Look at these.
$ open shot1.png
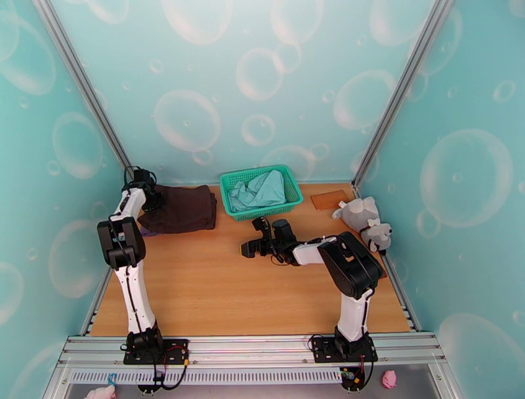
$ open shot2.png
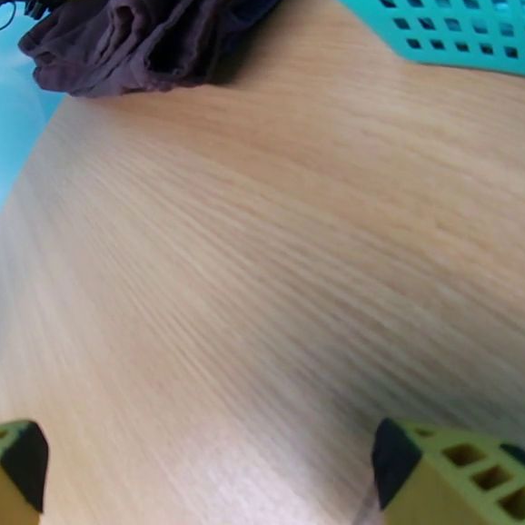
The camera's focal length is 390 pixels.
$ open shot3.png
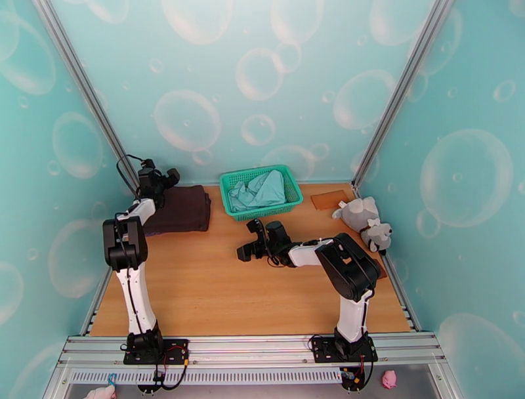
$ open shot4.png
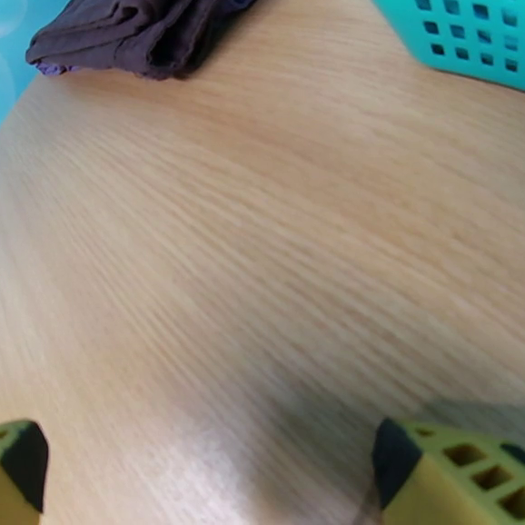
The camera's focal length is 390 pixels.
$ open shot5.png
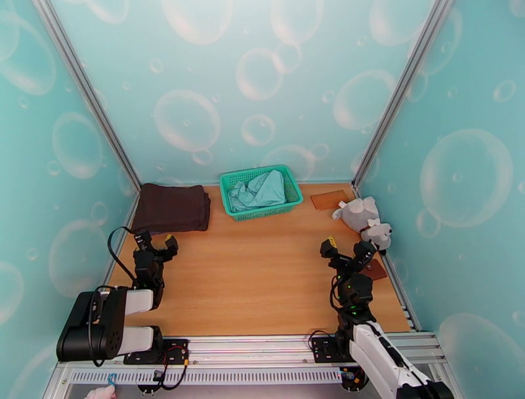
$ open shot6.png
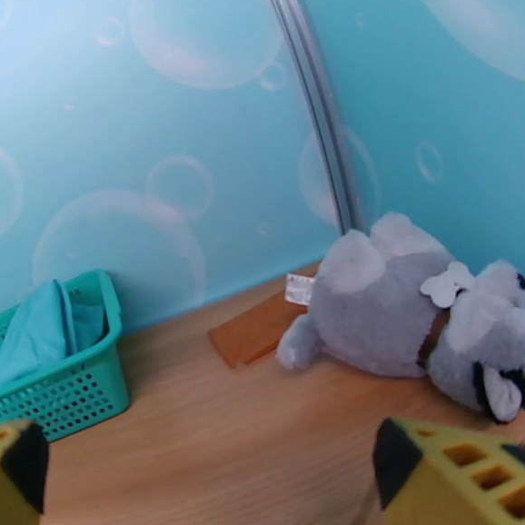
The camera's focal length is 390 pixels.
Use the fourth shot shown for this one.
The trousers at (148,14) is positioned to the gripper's left.
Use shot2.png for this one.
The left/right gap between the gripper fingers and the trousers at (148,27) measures 4.4 centimeters to the left.
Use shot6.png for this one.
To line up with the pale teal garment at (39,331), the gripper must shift left.
